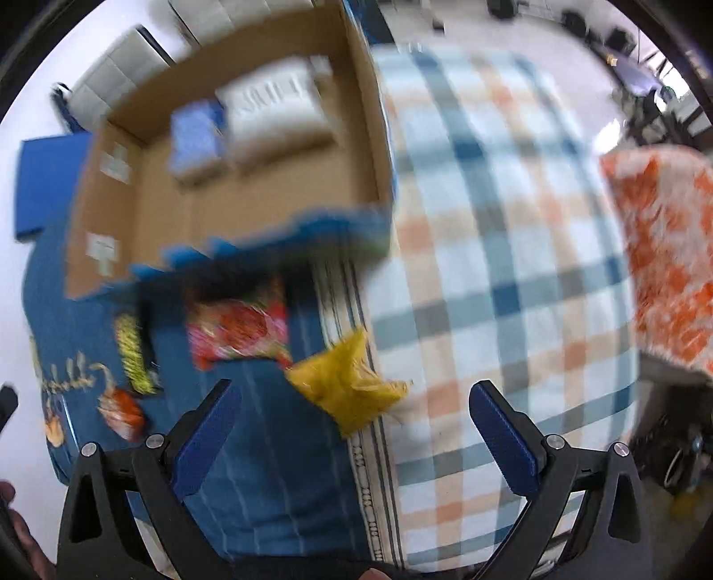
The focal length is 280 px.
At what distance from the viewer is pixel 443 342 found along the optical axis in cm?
22.9

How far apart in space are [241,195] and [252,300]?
0.379ft

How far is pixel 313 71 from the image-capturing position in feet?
0.72

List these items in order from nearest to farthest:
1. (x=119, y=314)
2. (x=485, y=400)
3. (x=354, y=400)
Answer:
(x=485, y=400) → (x=354, y=400) → (x=119, y=314)

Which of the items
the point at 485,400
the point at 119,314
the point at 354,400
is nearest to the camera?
the point at 485,400

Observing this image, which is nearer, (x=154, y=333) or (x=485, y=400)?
(x=485, y=400)

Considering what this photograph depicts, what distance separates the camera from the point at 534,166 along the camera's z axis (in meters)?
0.22

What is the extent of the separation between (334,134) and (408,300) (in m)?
0.18

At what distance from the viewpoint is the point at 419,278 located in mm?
233

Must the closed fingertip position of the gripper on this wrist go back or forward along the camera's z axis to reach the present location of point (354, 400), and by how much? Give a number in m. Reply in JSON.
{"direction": "forward", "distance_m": 0.075}

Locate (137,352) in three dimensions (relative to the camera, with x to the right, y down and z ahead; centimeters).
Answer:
(-26.9, 6.3, 25.9)

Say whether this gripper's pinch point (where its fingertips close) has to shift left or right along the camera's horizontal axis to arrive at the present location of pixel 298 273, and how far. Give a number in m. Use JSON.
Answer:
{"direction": "left", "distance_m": 0.051}

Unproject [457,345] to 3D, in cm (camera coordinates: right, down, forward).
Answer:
(9.0, 3.8, 22.7)

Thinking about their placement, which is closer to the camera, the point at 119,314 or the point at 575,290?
the point at 575,290

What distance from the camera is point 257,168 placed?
0.25 meters

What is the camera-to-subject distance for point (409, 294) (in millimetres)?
234

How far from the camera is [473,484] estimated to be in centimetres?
22.0

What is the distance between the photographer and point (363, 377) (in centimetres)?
21.0

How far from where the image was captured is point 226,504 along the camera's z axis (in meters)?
0.25

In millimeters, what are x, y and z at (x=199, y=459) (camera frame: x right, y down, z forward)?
(-49, 49, 66)

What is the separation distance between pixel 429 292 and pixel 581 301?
16.4 centimetres

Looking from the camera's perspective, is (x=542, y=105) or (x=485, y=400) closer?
(x=485, y=400)

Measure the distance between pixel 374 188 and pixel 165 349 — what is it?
289 mm

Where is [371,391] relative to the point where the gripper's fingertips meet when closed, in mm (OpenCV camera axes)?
(12, 31, 72)

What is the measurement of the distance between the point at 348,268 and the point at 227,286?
113 millimetres

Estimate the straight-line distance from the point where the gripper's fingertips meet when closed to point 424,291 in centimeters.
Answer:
12.8

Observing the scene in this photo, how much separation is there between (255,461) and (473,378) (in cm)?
23.7
